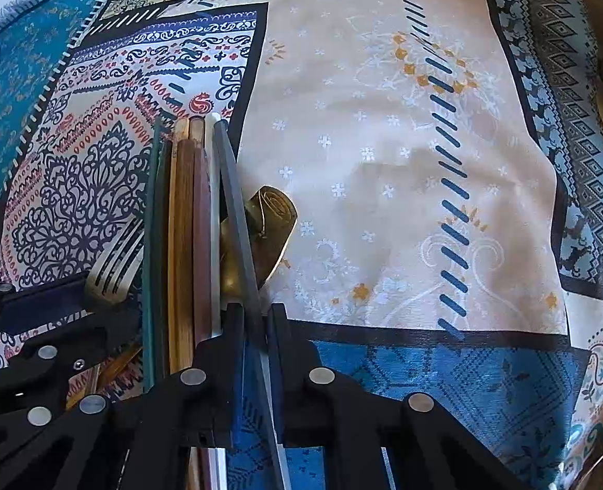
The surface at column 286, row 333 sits ten centimetres from the camera.
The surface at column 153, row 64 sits seventeen centimetres from the camera.
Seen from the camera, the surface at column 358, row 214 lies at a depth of thirteen centimetres.
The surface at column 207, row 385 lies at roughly eight centimetres from the camera.
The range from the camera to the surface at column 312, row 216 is fourteen centimetres.
